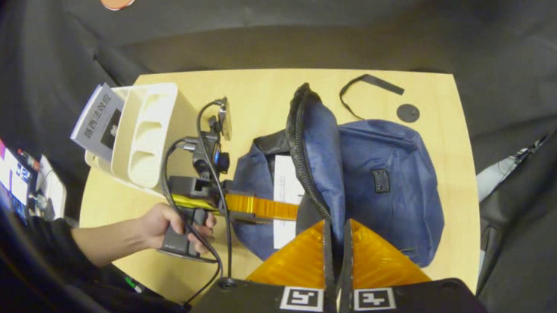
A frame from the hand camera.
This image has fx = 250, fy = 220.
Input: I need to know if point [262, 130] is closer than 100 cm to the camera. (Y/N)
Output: Y
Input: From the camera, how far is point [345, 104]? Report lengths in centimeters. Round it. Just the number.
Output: 56
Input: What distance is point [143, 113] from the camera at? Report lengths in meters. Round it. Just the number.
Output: 0.47
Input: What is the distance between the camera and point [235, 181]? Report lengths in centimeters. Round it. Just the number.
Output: 52
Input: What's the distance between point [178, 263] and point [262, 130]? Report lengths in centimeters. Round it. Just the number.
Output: 44
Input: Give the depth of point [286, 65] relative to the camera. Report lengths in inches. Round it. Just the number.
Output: 26
